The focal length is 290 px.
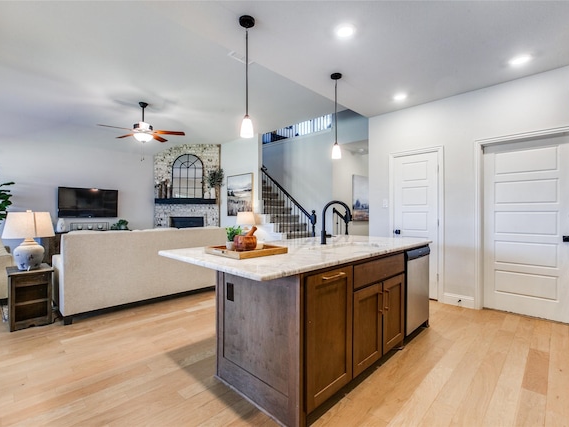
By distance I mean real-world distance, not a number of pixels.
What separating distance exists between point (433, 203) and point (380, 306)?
7.62ft

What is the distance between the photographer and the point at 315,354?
5.38 feet

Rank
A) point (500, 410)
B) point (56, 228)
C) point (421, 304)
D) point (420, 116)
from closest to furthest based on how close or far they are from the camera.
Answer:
1. point (500, 410)
2. point (421, 304)
3. point (420, 116)
4. point (56, 228)

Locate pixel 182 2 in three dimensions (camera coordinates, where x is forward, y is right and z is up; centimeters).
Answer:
(219, -75, 156)

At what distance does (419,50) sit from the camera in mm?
2763

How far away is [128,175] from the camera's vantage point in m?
7.63

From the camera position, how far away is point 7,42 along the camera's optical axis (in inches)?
127

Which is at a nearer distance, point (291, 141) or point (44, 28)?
point (44, 28)

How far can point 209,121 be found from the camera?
6050 millimetres

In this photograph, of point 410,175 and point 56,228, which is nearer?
point 410,175

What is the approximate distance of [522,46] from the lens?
2.63 meters

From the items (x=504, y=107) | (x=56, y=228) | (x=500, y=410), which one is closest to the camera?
(x=500, y=410)

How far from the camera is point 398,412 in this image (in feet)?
5.67

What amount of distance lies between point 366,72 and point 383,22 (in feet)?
2.77

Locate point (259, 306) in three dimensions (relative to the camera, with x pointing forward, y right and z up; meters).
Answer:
(1.76, -0.15, -0.55)

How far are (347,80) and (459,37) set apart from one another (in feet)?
3.86

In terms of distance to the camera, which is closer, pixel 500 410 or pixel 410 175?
pixel 500 410

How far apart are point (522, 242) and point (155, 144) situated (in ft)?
24.7

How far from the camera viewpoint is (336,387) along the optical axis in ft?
5.88

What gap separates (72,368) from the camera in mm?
2268

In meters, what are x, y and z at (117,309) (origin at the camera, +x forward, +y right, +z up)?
(3.56, -1.99, -1.15)

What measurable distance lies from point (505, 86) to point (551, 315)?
2591 millimetres

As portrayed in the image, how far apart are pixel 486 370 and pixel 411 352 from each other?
20.7 inches
